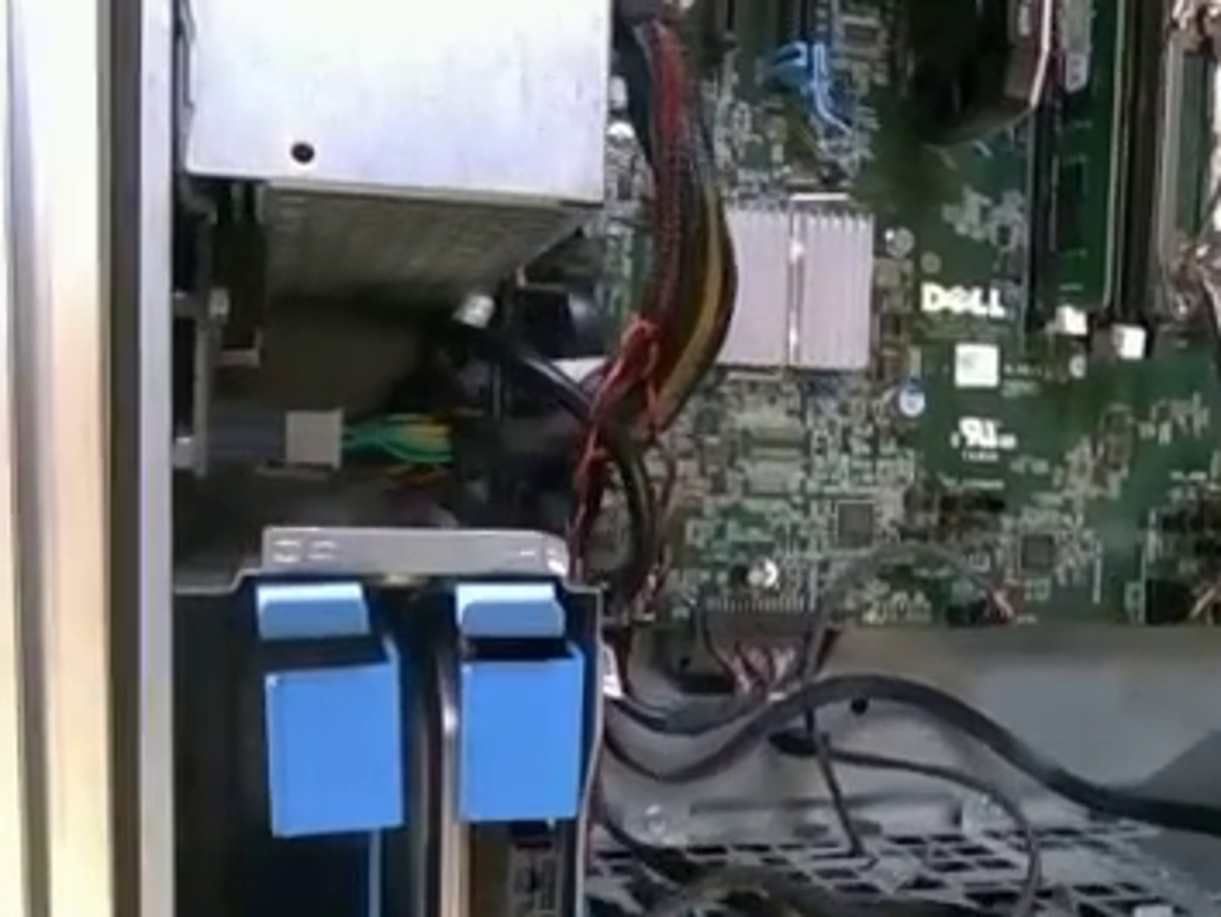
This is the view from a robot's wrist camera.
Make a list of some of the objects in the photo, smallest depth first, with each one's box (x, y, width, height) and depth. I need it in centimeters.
1. blue plastic drive bracket: [255, 583, 152, 255]; 21.4 cm
2. blue plastic drive bracket: [455, 583, 135, 241]; 22.0 cm
3. black cable: [448, 321, 214, 279]; 28.0 cm
4. silver heatsink: [717, 196, 159, 176]; 36.2 cm
5. black cable: [783, 541, 183, 142]; 37.4 cm

